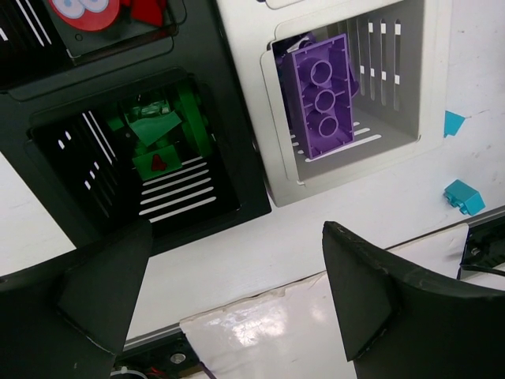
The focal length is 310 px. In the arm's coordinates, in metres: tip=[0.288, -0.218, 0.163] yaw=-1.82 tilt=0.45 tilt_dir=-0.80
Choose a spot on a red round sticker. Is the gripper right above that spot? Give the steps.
Red round sticker: pixel (87, 15)
Spot straight below the gripper: (211, 161)
Error right in the picture ≈ -0.064 m
Error up in the picture ≈ 0.091 m
Picture right, in the arm's axes = (cos(yaw), sin(yaw)) = (cos(-1.82), sin(-1.82)) = (-0.247, -0.969)
Picture up, in the arm's axes = (-sin(yaw), cos(yaw)) = (0.969, -0.247)
Move = error right × picture right + error up × picture up = -0.064 × (-0.247, -0.969) + 0.091 × (0.969, -0.247) = (0.104, 0.040) m
Goal = tip + move = (0.288, -0.218) + (0.104, 0.040) = (0.392, -0.178) m
Distance to move = √(0.104² + 0.040²) = 0.111 m
Lined up (within 0.02 m)? 0.111 ≥ 0.02, so no
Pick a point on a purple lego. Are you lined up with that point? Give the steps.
Purple lego: pixel (316, 74)
Spot straight below the gripper: (211, 161)
Error right in the picture ≈ 0.057 m
Error up in the picture ≈ 0.061 m
Picture right, in the arm's axes = (cos(yaw), sin(yaw)) = (cos(-1.82), sin(-1.82)) = (-0.247, -0.969)
Picture up, in the arm's axes = (-sin(yaw), cos(yaw)) = (0.969, -0.247)
Move = error right × picture right + error up × picture up = 0.057 × (-0.247, -0.969) + 0.061 × (0.969, -0.247) = (0.045, -0.070) m
Goal = tip + move = (0.288, -0.218) + (0.045, -0.070) = (0.333, -0.288) m
Distance to move = √(0.045² + (-0.070)²) = 0.083 m
Lined up (within 0.02 m)? 0.083 ≥ 0.02, so no
